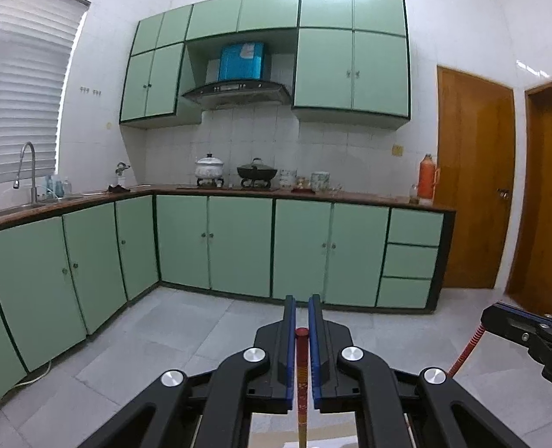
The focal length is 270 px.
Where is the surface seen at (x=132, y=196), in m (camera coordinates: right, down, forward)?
(-0.973, -0.189, 1.602)

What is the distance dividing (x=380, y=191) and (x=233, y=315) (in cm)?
145.6

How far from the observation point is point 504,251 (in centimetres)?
183.1

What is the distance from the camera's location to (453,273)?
1994 millimetres

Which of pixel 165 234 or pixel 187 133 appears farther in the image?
pixel 187 133

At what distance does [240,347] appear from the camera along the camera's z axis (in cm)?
132.4

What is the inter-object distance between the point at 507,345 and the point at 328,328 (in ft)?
6.248

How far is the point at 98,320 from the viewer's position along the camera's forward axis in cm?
124.2

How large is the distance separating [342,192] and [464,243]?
4.065ft

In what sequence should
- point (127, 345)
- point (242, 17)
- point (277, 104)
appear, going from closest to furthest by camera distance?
1. point (127, 345)
2. point (242, 17)
3. point (277, 104)

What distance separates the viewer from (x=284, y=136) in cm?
209.7

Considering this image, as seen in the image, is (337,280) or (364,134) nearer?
(337,280)

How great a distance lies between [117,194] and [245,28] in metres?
1.456

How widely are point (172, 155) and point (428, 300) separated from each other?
97.75 inches

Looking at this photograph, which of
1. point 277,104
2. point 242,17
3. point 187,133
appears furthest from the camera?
point 187,133

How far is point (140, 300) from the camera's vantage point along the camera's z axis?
1715 millimetres

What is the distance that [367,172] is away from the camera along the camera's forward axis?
2.010 m

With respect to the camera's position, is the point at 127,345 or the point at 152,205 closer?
the point at 127,345

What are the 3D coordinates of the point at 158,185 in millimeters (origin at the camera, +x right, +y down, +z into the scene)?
(-1144, -378, 2392)

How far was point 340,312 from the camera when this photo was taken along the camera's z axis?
170.9 centimetres

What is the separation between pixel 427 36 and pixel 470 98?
2.230 ft

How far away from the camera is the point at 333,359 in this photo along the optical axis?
7.7 centimetres

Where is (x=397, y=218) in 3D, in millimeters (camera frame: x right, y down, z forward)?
(747, -36, 1519)
